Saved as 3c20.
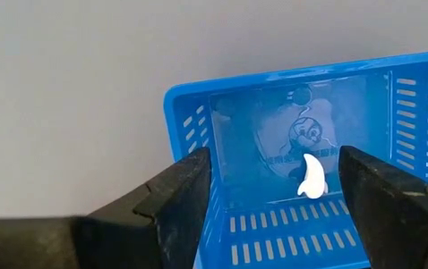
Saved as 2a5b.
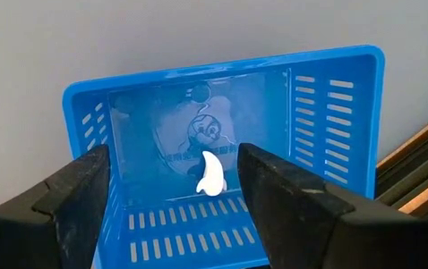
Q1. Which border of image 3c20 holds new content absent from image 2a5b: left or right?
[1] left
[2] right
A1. [1] left

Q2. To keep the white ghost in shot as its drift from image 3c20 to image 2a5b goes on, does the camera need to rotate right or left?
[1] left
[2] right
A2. [1] left

